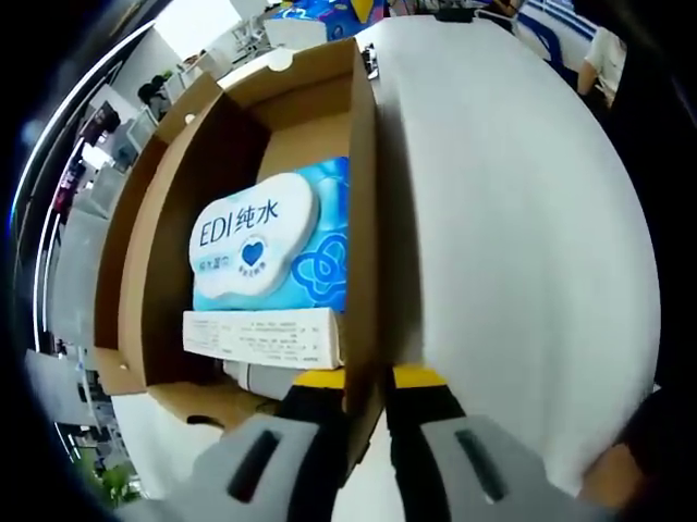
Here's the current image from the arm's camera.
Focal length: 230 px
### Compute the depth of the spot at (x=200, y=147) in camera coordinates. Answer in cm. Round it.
Estimated at 15 centimeters.

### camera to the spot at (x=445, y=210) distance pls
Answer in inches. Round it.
Roughly 7 inches.

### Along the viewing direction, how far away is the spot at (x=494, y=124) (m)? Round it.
The spot at (x=494, y=124) sits about 0.18 meters away.

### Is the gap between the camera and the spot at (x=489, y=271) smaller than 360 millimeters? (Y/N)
Y.

